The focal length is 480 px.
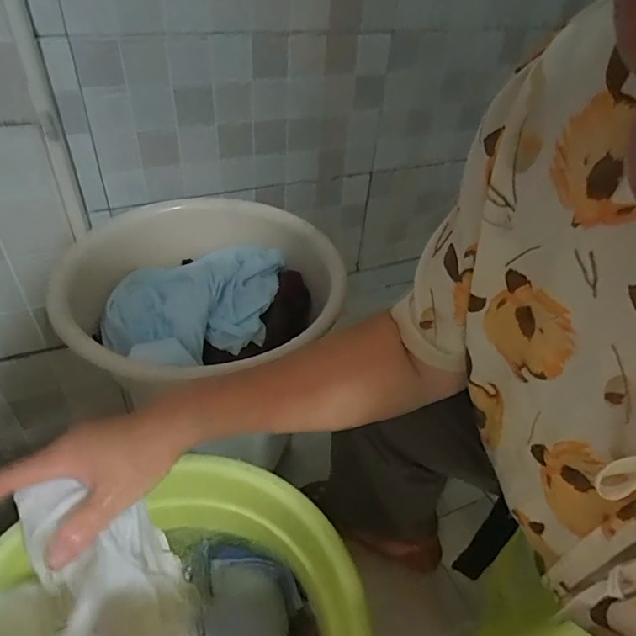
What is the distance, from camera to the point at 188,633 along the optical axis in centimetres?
49.4

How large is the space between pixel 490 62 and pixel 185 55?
738 millimetres

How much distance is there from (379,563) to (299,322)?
433mm

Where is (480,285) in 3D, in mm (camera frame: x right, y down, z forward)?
(107, -21, 315)

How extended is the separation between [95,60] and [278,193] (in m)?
0.42

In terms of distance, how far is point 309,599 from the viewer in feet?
1.64

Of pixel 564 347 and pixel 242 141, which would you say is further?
pixel 242 141

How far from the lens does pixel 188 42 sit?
2.615 feet

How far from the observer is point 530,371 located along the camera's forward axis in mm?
306

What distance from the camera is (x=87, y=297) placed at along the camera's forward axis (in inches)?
23.29

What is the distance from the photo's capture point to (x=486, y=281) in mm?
311

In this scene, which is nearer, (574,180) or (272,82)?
(574,180)

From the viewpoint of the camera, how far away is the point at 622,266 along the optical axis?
0.24 m

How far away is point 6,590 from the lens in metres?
0.41

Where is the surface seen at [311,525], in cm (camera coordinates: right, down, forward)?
(-0.6, 20.7, 47.8)

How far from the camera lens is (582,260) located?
0.832 ft

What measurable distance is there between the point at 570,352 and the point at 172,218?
1.660 ft

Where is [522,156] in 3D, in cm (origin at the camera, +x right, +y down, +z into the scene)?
(11.3, -8.9, 26.4)

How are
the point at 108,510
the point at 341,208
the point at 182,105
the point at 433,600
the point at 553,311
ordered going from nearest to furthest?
the point at 553,311 < the point at 108,510 < the point at 433,600 < the point at 182,105 < the point at 341,208

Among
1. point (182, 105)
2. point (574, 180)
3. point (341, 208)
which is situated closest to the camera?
point (574, 180)

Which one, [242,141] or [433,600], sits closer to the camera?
[433,600]

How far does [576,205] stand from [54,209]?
0.52 meters

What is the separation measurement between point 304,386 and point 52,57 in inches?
28.78
